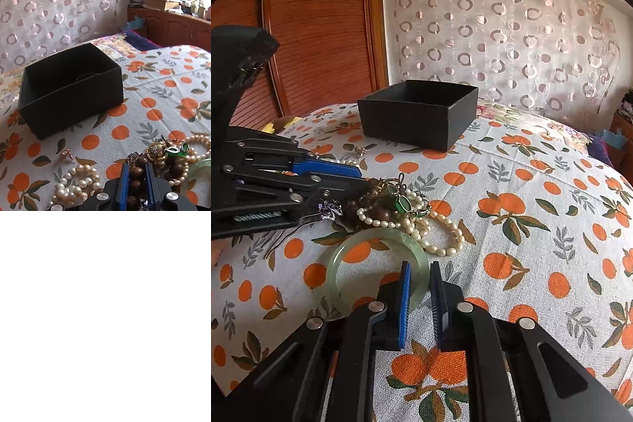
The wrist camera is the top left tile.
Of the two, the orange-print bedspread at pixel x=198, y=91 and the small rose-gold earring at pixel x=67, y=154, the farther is the orange-print bedspread.
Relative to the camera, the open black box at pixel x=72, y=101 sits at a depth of 169 mm.
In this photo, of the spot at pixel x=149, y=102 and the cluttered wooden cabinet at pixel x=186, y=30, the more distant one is the cluttered wooden cabinet at pixel x=186, y=30.
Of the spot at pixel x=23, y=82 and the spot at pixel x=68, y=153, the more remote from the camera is the spot at pixel x=23, y=82.
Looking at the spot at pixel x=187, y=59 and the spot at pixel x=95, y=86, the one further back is the spot at pixel x=187, y=59.
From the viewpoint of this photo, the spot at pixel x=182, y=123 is 166 mm away.
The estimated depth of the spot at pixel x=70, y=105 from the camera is 171 mm.
